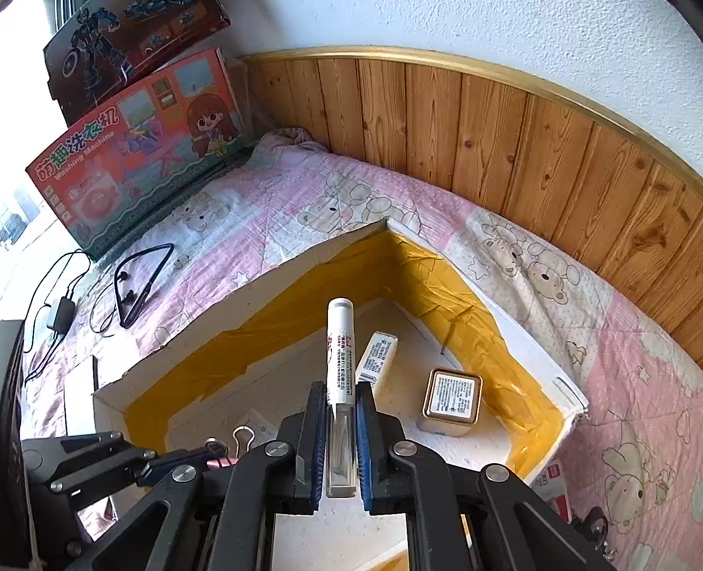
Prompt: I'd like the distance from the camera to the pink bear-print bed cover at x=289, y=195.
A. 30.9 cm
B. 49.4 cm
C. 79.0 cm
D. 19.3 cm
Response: B. 49.4 cm

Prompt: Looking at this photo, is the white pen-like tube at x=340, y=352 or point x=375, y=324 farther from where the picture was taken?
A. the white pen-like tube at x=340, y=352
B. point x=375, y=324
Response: B. point x=375, y=324

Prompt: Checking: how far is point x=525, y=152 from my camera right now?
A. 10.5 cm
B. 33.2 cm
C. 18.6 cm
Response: B. 33.2 cm

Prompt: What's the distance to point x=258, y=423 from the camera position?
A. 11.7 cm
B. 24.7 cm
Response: B. 24.7 cm

